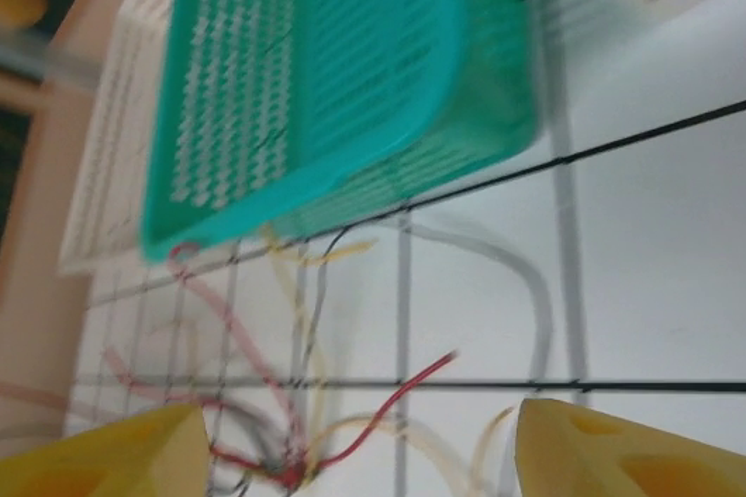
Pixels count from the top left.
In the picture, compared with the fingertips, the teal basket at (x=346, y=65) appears higher.
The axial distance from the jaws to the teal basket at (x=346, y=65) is 0.349 metres.
